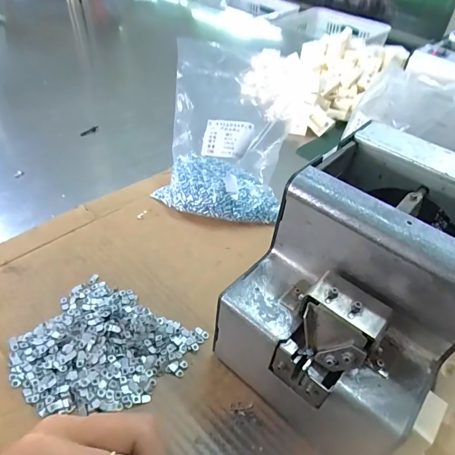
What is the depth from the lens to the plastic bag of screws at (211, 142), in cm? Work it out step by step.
Edge pixels: (233, 50), (205, 215)
True size parallel to the image plane ~ 18.1 cm
Size in pixels = sqrt((233 - 205)**2 + (215 - 50)**2) = 167 px
Focal length ~ 370 px
Depth = focal length * true size / size in pixels = 370 * 18.1 / 167 = 40.1 cm
